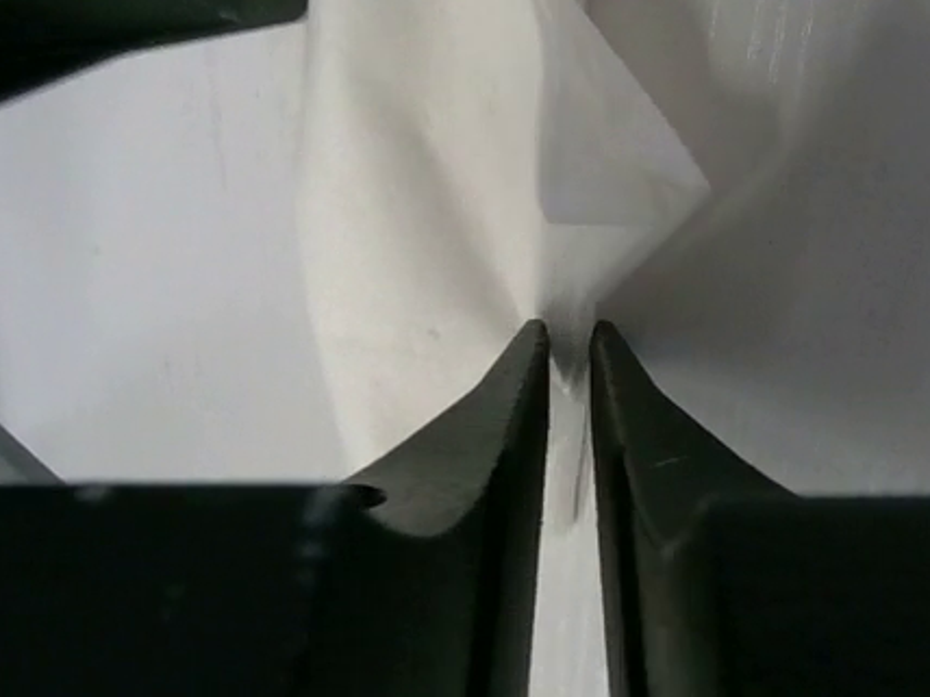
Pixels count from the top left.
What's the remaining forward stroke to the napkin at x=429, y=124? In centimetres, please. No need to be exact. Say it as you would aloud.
Three centimetres
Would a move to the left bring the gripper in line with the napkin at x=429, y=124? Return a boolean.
True
